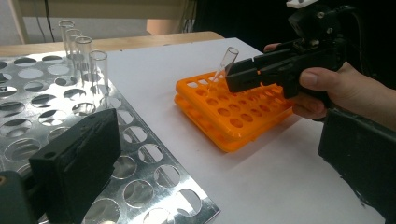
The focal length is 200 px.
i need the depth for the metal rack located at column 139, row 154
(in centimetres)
Roughly 15.3 centimeters.

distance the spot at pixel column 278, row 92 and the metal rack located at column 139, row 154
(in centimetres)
Roughly 27.3 centimeters.

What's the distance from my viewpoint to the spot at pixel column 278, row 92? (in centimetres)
Roughly 34.4 centimeters.

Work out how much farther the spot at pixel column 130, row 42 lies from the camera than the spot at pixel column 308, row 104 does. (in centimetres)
Roughly 24.6 centimeters.

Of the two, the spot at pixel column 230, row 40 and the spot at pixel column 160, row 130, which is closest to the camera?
The spot at pixel column 160, row 130.

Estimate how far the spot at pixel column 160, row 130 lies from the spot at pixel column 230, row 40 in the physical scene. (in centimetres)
Roughly 46.2 centimeters.

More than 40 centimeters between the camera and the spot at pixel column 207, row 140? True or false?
False.

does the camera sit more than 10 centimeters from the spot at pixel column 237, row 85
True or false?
True.

